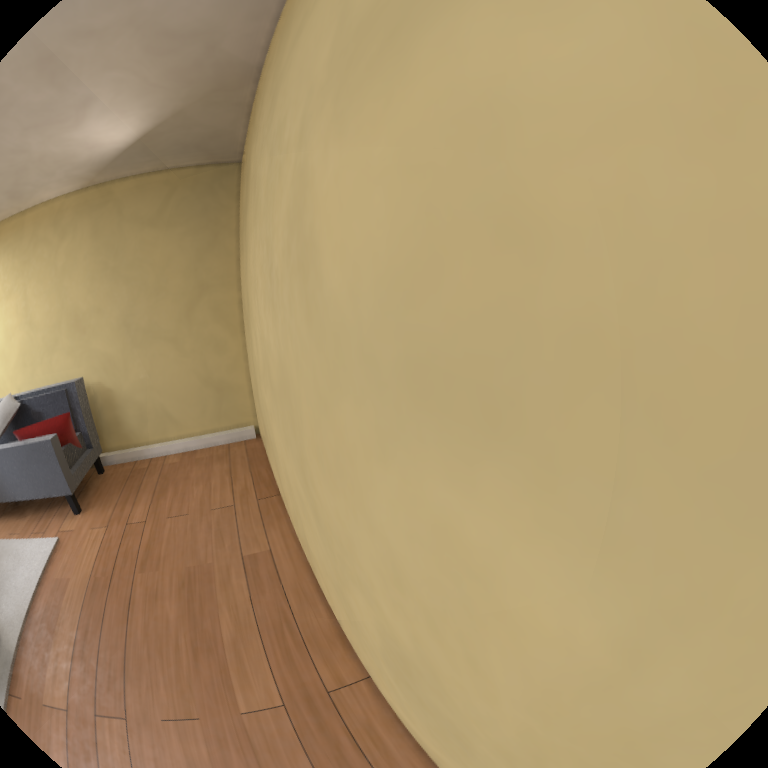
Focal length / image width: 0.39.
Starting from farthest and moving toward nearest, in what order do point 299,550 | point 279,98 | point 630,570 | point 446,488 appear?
point 299,550, point 279,98, point 446,488, point 630,570

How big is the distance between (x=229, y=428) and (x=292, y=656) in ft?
7.26

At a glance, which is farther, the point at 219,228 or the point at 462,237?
the point at 219,228

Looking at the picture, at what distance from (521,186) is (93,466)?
3.39 m

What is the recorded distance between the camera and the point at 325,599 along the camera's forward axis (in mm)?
1032

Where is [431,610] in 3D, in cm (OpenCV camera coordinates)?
(4.5, 21.3, 22.7)

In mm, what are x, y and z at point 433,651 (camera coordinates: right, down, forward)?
(54, 294, 237)

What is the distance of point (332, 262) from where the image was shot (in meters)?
0.29

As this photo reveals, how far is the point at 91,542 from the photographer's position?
3.399 ft

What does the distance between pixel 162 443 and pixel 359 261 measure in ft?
9.52

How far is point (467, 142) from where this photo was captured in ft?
0.37

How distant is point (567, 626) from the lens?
0.10 meters

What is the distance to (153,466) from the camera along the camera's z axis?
6.572 ft

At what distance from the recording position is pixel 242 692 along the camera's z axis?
1.821 feet

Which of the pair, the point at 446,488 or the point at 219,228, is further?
the point at 219,228

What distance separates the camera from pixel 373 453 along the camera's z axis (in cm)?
27.9

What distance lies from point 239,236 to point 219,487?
2.07 m

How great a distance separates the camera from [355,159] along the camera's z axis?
0.21m

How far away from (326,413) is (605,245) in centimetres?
37.0

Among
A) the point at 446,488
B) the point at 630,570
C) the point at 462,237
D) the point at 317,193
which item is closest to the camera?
the point at 630,570

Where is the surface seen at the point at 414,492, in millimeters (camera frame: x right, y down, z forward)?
(23, 83, 221)

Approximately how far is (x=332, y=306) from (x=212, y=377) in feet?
8.39

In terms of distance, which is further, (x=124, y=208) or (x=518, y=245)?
(x=124, y=208)
